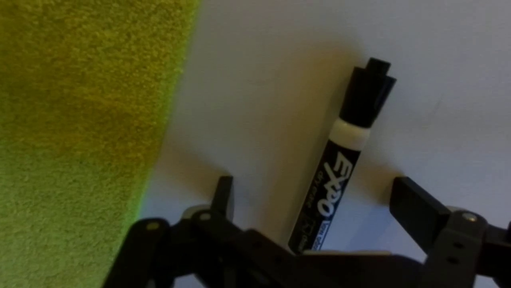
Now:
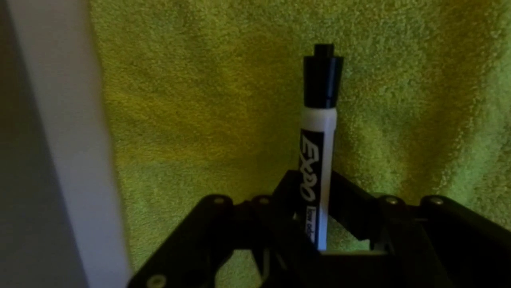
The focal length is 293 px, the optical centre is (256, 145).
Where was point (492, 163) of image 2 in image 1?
[12, 112]
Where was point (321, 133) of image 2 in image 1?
moved
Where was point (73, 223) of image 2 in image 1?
out of view
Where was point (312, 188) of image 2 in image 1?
moved
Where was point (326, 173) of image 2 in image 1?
moved
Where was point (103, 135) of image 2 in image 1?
out of view
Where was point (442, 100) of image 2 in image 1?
out of view
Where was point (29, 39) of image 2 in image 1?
out of view
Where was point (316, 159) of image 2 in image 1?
moved
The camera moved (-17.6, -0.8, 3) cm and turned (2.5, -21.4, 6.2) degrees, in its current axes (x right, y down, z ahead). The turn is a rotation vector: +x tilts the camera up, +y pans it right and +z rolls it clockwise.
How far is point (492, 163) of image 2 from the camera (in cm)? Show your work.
Match in image 1: (12, 112)
Lens distortion: small
Without the rotation = (12, 112) rotated by (-2.5, 21.4, -6.2) degrees = (158, 146)
Parallax in x = 158 - 492 = -334 px
Pixels from centre = 158 - 256 = -98 px
Depth = (focal length · move right - pixels from centre · move ahead) / parallax = (293 · (-17.6) - (-98) · 3) / (-334) = (-5156.8 - (-294)) / (-334) = -4862.8 / (-334) = 14.6 cm
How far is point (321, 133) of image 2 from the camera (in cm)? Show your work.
Match in image 1: it moved, so can't triangulate
Depth by eye ≈ 13.2 cm
